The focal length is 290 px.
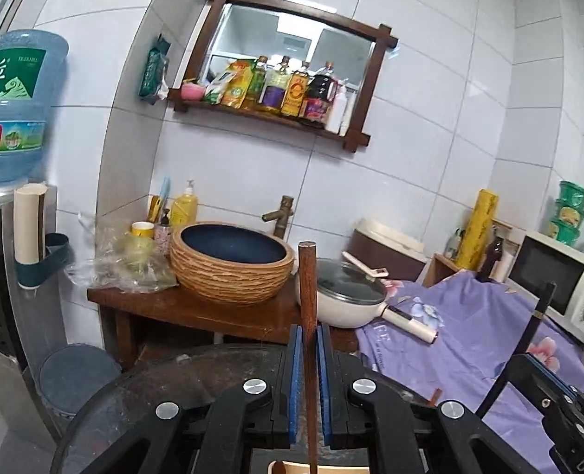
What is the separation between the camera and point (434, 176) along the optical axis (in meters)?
1.13

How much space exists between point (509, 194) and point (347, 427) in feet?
4.52

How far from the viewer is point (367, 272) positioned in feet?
2.75

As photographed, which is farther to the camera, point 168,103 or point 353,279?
point 168,103

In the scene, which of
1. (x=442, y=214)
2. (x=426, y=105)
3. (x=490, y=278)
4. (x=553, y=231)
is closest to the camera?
(x=553, y=231)

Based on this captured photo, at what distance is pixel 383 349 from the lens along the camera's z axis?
75.0cm

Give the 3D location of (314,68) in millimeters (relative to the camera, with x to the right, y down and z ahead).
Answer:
(78, -655, 962)

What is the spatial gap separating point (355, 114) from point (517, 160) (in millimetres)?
797

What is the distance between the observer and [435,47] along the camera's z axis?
950 millimetres

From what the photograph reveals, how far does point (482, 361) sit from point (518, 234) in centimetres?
57.6

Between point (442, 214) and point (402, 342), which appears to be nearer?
point (402, 342)

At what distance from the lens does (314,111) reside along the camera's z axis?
2.946ft

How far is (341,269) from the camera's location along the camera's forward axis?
2.954 feet

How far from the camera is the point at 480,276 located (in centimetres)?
92.8

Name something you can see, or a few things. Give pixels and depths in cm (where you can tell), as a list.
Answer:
- lidded white pan [349,299]: 73.5 cm
- round dark glass table [149,387]
- water dispenser [10,109]
- brown wooden chopstick [307,290]
- woven basin [230,266]: 69.2 cm
- microwave [558,276]

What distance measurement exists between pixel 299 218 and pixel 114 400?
2.977 feet

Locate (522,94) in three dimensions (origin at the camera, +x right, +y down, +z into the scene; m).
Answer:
(1.115, -0.745, 0.927)

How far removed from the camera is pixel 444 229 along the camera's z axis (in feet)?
3.97
